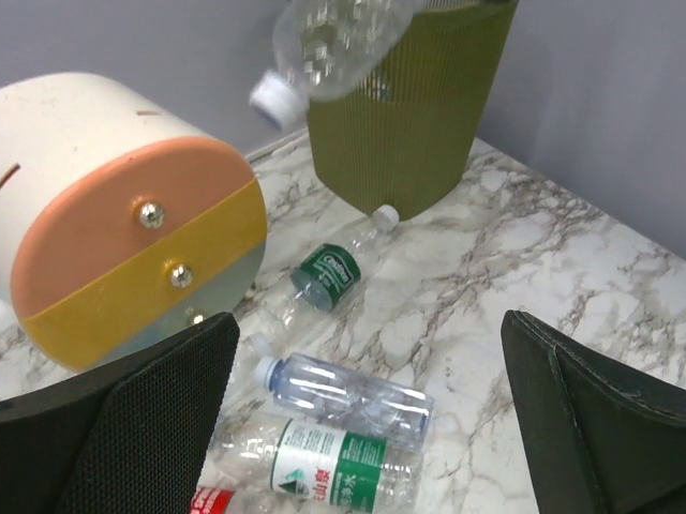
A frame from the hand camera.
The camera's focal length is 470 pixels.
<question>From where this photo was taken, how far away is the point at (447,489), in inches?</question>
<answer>17.1</answer>
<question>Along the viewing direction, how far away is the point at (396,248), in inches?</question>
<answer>25.1</answer>
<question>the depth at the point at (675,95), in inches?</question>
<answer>22.3</answer>
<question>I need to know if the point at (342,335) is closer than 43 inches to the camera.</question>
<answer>yes</answer>
